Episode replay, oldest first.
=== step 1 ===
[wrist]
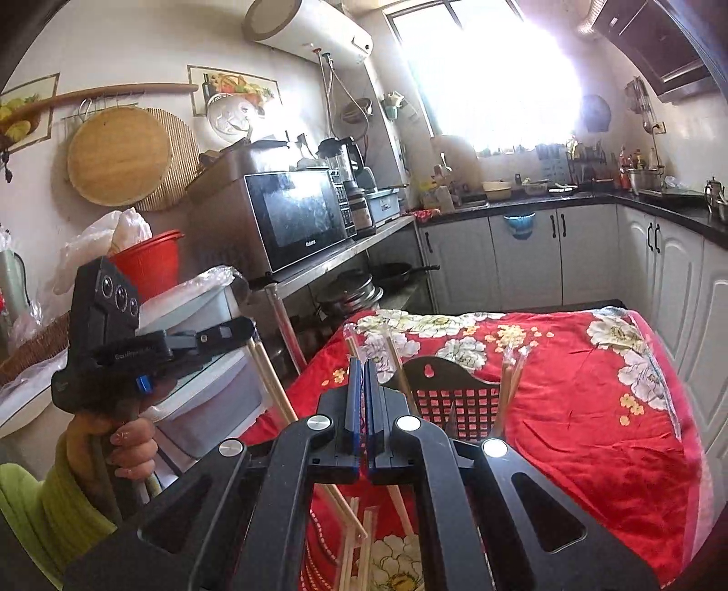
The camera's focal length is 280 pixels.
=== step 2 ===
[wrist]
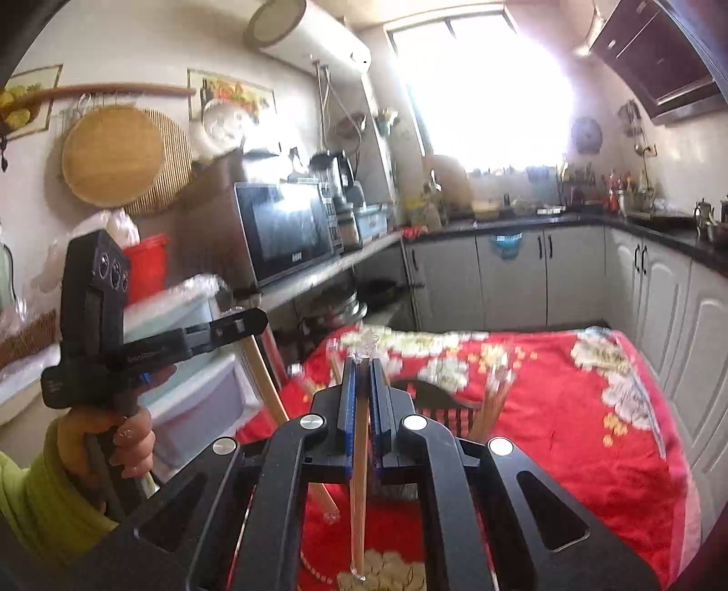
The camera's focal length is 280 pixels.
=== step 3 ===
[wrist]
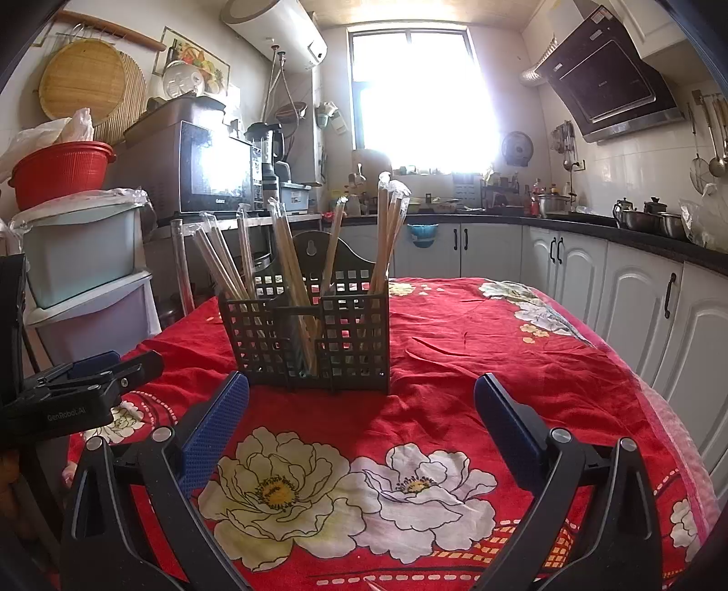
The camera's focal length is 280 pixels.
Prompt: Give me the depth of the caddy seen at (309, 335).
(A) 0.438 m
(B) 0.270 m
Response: B

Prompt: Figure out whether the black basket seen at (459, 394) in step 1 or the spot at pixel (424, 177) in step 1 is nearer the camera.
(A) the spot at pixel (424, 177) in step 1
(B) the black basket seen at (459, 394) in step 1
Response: B

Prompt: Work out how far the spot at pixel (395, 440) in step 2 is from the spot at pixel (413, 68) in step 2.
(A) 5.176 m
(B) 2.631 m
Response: B

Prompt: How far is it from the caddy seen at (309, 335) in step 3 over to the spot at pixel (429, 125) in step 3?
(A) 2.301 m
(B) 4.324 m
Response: A

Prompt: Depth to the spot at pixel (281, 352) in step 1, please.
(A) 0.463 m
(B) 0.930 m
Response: B

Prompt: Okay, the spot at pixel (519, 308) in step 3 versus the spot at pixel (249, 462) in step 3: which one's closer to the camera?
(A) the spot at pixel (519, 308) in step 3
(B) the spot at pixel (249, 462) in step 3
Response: B

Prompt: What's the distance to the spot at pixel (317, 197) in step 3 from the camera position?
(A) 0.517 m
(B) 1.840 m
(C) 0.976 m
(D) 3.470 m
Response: B

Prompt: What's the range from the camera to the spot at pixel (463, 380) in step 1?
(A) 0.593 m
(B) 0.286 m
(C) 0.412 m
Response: B

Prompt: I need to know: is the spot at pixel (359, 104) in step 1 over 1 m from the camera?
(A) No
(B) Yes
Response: B

